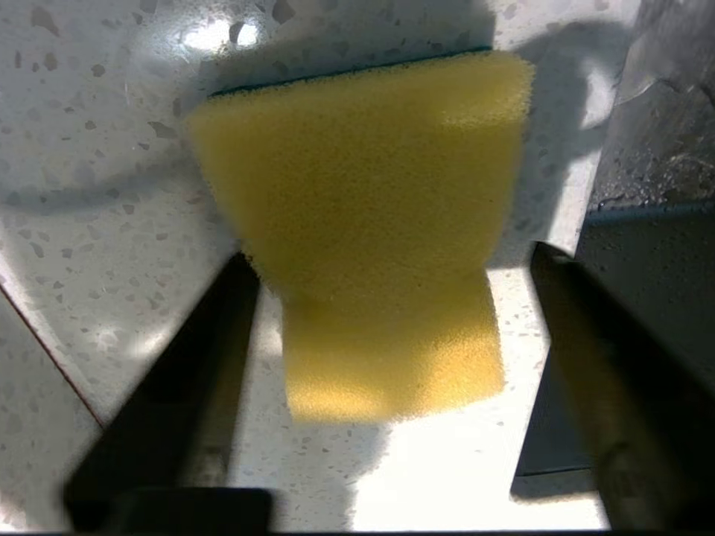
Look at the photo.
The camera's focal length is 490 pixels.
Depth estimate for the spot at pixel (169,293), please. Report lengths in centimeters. 13.0 cm
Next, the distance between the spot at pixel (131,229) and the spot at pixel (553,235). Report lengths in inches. 4.3 in
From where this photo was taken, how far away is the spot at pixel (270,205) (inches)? 3.6 in
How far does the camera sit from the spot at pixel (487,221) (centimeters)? 9.8 cm
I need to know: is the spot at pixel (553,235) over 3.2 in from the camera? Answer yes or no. yes
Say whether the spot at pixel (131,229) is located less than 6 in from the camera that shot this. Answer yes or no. yes
